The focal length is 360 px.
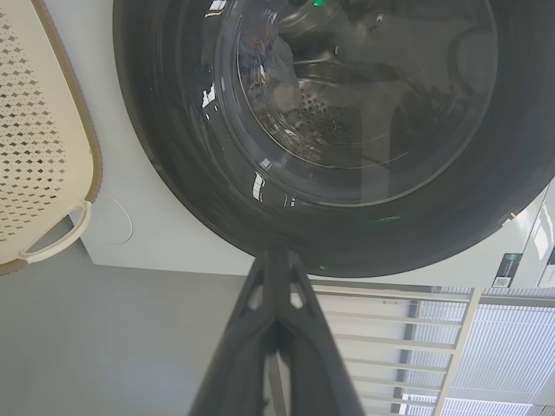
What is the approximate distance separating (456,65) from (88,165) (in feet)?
1.49

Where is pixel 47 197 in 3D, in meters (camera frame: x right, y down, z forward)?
(-0.286, -0.012, 0.446)

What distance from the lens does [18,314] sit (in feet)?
1.65

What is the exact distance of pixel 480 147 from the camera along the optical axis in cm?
37.1

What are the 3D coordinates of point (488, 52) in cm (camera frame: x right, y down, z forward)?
(20.9, -15.4, 33.8)

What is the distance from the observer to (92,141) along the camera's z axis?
18.12 inches

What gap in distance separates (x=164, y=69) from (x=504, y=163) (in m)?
0.36

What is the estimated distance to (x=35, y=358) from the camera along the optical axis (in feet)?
1.74

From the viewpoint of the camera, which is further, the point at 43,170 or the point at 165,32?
the point at 43,170

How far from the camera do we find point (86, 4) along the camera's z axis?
372 mm

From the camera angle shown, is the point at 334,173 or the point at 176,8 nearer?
the point at 176,8

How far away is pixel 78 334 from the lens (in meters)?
0.62

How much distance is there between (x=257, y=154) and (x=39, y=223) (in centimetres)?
26.5

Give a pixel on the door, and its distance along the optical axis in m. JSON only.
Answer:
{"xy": [156, 111], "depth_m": 0.389}

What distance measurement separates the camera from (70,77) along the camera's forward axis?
41.8 cm

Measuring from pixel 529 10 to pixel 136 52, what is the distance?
0.37 meters

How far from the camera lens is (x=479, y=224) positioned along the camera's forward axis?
388 mm
